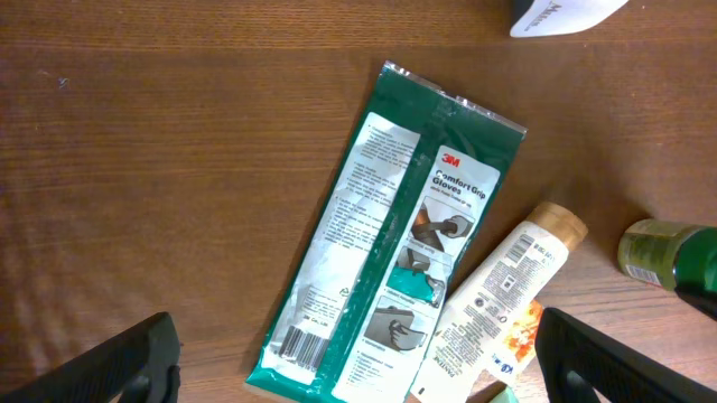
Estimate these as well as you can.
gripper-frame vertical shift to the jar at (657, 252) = 11.4cm down
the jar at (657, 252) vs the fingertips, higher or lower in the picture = Higher
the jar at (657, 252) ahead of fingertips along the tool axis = 20.5cm
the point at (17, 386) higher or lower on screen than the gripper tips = Lower
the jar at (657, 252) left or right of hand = Right
